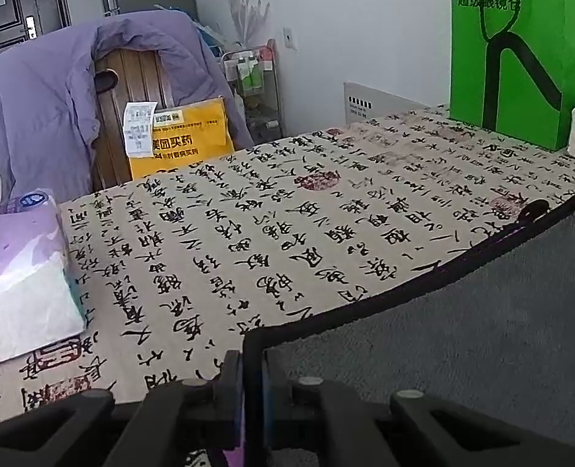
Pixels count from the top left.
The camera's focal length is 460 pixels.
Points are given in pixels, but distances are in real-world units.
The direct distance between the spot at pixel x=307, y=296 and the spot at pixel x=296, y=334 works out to 12 centimetres.
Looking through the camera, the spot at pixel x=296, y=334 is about 18 centimetres away.
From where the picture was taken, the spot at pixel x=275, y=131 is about 210 centimetres away.
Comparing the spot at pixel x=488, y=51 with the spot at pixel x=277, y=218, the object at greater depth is the spot at pixel x=488, y=51.
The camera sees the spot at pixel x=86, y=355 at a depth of 26 centimetres.
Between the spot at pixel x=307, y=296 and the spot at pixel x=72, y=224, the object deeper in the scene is the spot at pixel x=72, y=224.
